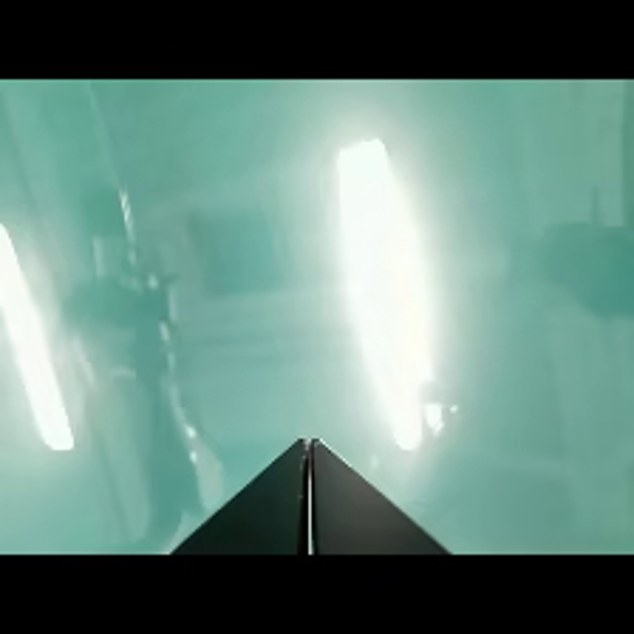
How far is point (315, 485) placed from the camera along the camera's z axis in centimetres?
13.8

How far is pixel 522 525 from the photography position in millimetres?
296

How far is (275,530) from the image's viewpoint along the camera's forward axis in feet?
0.37

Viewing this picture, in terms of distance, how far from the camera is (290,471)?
143 millimetres

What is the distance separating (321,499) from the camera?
13.0cm
